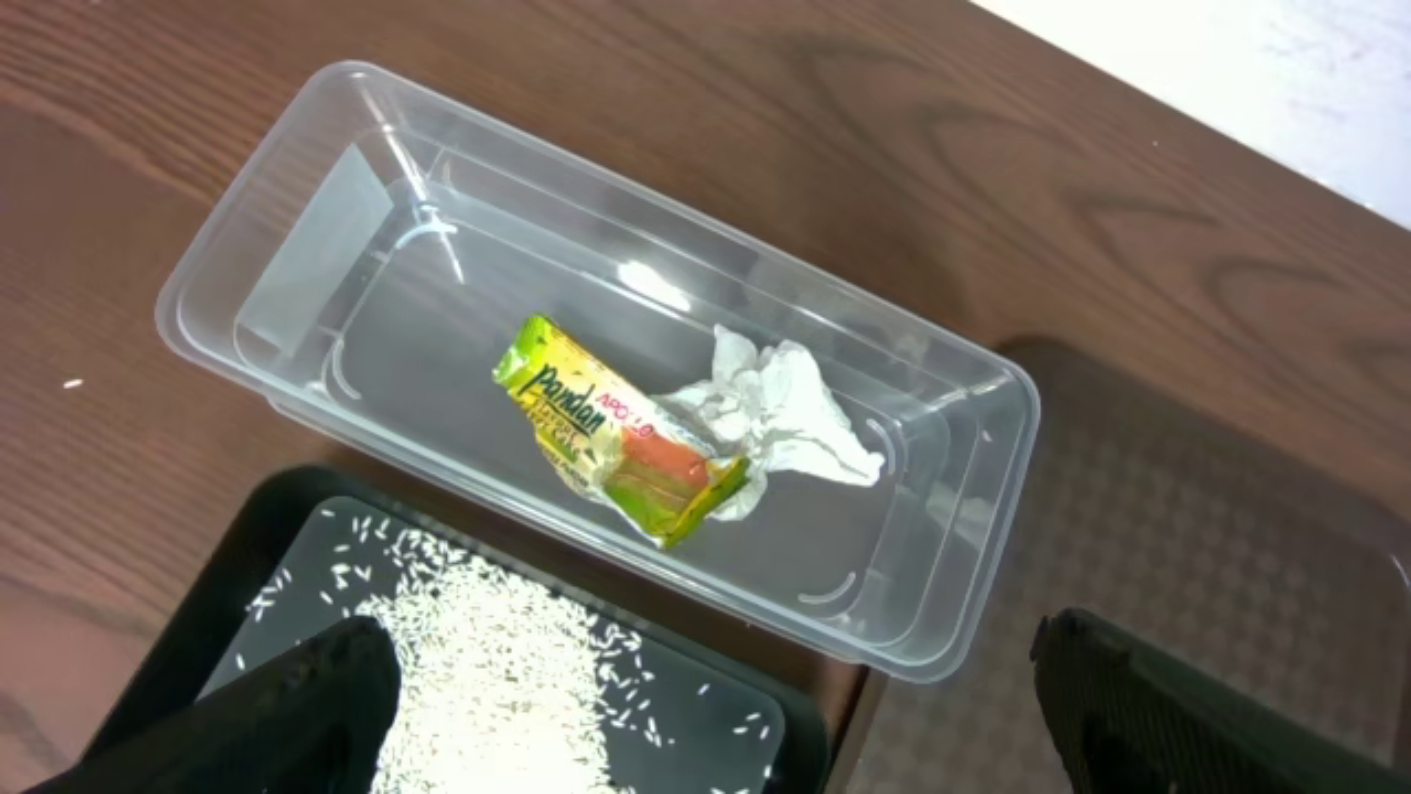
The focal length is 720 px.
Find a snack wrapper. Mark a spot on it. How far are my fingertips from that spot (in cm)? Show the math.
Where the fingertips would meet: pixel (703, 652), depth ~ 9.5 cm
Snack wrapper: pixel (629, 459), depth ~ 33.6 cm
Forward = object depth - fingertip depth = 33.6 - 9.5 = 24.1 cm
Right of the fingertips ~ -3.7 cm
Down from the fingertips ~ -0.5 cm
Distance = sqrt(forward**2 + right**2 + down**2) = sqrt(24.1**2 + (-3.7)**2 + (-0.5)**2) = 24.4 cm
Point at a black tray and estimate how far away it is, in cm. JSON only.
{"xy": [212, 631], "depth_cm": 30.7}
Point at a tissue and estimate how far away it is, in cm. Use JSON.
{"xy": [761, 409], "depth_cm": 33.9}
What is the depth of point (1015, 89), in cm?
45.9
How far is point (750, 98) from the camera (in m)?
0.431
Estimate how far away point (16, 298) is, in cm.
34.6
